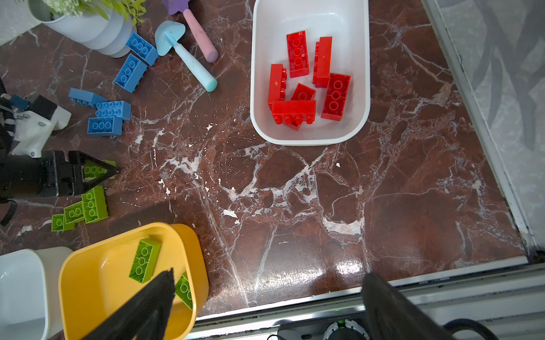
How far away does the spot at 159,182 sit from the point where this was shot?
37.8 cm
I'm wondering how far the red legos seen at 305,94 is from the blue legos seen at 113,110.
38.0 cm
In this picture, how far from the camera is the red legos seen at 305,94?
31.4 cm
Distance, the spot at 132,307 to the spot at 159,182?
34.8 cm
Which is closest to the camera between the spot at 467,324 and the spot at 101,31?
the spot at 467,324
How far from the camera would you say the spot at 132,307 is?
6.9 cm
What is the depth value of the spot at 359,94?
27.5 cm
